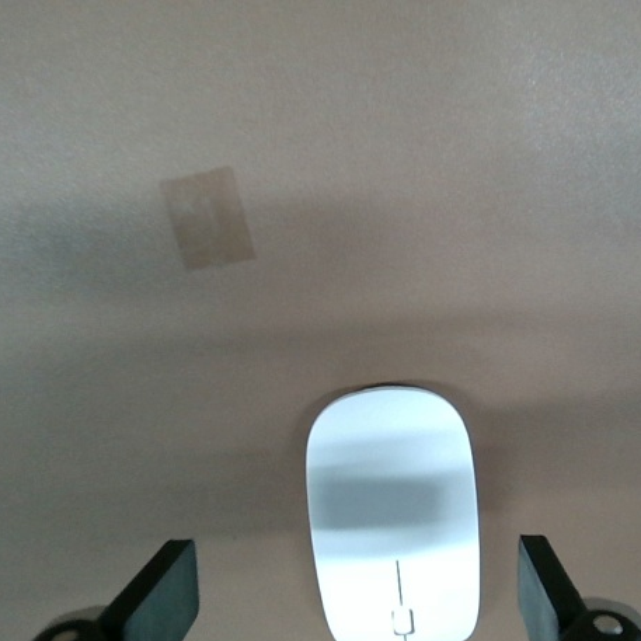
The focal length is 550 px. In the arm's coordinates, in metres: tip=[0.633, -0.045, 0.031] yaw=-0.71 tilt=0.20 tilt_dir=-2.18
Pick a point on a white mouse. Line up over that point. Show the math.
White mouse: pixel (392, 487)
Where the gripper would land: (362, 501)
Offset right in the picture ≈ 0.010 m
Offset up in the picture ≈ 0.005 m
Picture right, in the arm's axes = (cos(yaw), sin(yaw)) = (cos(-0.71), sin(-0.71)) = (0.758, -0.652)
Picture up, in the arm's axes = (-sin(yaw), cos(yaw)) = (0.652, 0.758)
Move = offset right × picture right + offset up × picture up = 0.010 × (0.758, -0.652) + 0.005 × (0.652, 0.758) = (0.011, -0.003) m
New position = tip + move = (0.633, -0.045) + (0.011, -0.003) = (0.644, -0.048) m
Distance to move = √(0.011² + (-0.003)²) = 0.011 m
Lined up before moving (within 0.02 m)? 0.011 < 0.02, so yes
